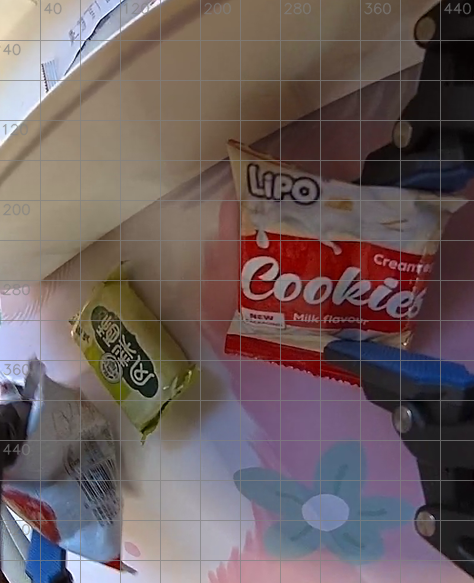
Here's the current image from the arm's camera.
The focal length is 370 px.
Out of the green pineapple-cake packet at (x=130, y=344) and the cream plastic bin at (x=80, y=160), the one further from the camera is the green pineapple-cake packet.
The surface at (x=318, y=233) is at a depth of 9.7 cm.
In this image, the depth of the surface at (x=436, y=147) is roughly 7.0 cm.
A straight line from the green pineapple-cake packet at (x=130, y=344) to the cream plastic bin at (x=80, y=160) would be 7.7 cm long.
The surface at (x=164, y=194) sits 15.7 cm from the camera.
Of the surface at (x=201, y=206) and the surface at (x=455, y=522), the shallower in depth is the surface at (x=455, y=522).
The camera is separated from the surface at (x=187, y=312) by 15.7 cm.
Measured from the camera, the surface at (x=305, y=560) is 14.3 cm away.
